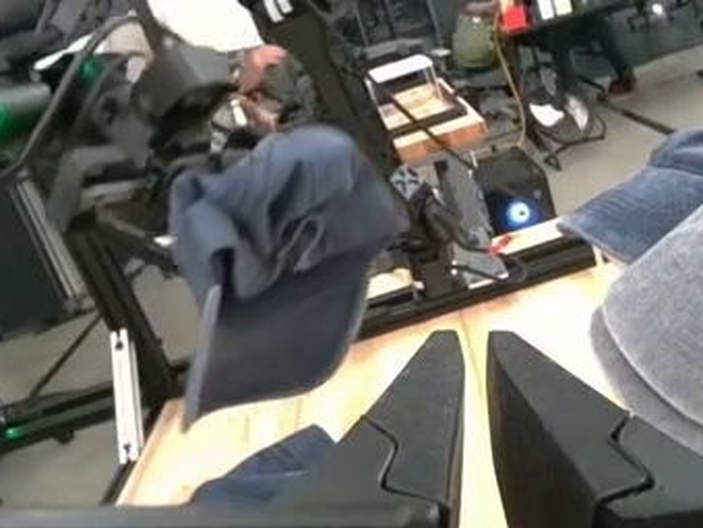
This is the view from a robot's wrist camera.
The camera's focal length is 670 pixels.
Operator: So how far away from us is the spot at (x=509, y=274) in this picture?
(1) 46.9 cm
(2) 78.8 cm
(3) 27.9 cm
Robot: 2
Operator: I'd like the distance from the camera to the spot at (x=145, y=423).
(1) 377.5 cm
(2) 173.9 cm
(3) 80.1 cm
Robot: 3
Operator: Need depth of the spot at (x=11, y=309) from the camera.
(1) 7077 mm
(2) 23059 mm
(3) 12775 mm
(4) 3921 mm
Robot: 4
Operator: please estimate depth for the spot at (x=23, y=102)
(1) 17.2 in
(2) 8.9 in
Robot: 1
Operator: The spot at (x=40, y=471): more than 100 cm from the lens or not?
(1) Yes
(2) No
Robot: 1
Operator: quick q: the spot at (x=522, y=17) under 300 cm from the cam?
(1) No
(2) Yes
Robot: 1
